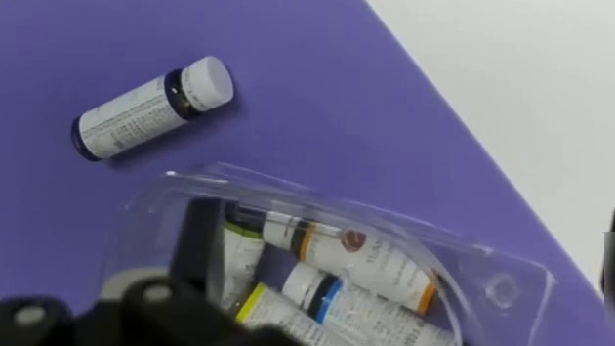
Whats the length of the bottle at x=192, y=90
A. 14 centimetres B. 38 centimetres C. 23 centimetres D. 8 centimetres
D. 8 centimetres
